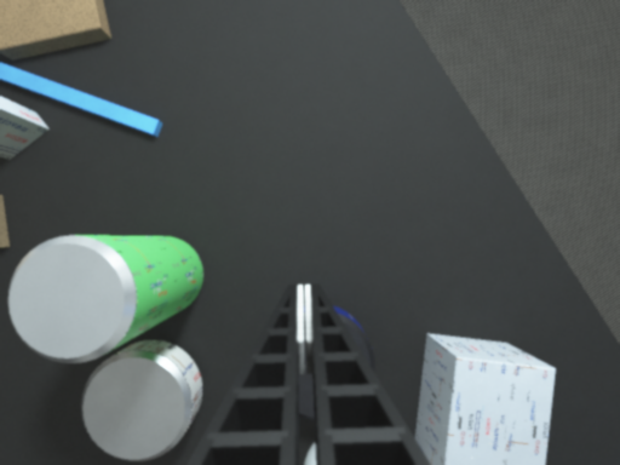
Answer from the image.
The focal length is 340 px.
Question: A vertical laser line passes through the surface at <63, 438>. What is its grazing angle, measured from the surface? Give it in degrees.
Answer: 90

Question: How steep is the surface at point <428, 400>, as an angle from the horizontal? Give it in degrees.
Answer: 90

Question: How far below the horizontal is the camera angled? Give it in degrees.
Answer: 89

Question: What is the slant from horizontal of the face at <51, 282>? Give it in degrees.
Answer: 0

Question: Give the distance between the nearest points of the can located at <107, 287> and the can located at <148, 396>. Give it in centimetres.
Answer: 2.2

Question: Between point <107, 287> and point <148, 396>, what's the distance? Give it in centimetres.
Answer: 13.0

